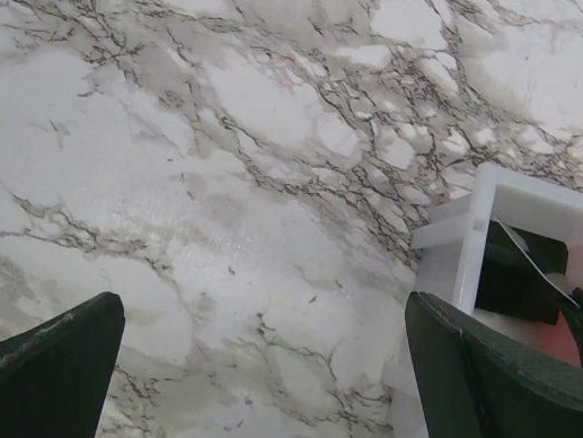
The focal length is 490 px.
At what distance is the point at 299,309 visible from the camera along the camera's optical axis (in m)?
0.31

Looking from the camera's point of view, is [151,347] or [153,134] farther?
[153,134]

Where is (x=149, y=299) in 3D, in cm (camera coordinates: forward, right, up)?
(29.6, -8.7, -4.9)

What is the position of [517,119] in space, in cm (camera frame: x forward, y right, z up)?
(36.2, 16.6, 7.3)

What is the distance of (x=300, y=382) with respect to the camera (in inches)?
11.96

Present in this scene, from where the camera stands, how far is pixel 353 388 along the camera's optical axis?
309 millimetres

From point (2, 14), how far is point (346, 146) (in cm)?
23.3

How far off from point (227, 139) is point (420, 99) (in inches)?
5.51

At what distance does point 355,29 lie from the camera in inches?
13.76

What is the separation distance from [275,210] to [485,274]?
14.4 centimetres

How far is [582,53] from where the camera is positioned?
1.251 ft

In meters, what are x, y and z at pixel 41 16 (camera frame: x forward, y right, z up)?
(0.312, -0.158, 0.128)

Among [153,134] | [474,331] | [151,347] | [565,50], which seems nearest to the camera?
[474,331]

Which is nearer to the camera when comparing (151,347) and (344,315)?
(151,347)

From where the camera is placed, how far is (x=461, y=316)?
0.392 feet

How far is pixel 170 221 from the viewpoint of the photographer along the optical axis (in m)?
0.31

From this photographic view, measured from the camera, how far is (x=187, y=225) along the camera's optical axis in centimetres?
30.7

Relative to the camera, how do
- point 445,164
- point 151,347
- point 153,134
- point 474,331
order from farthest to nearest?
point 445,164
point 153,134
point 151,347
point 474,331

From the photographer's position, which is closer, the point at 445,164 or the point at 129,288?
the point at 129,288

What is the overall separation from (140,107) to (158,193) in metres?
0.06

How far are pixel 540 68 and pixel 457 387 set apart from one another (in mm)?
342

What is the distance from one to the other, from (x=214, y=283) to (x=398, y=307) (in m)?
0.12

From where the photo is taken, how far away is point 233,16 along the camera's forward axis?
33.5 cm
